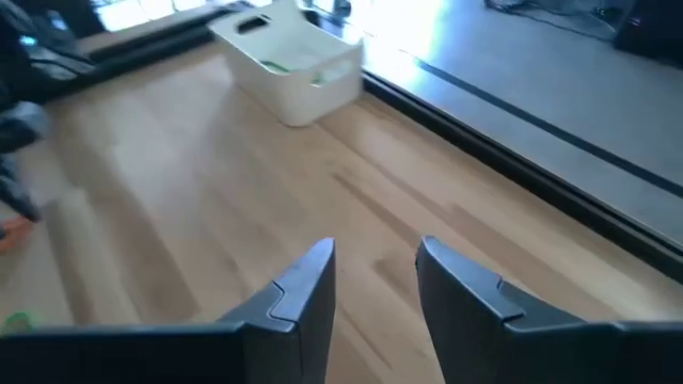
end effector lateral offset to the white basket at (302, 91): 6.4 cm left
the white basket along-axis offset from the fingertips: 32.4 cm
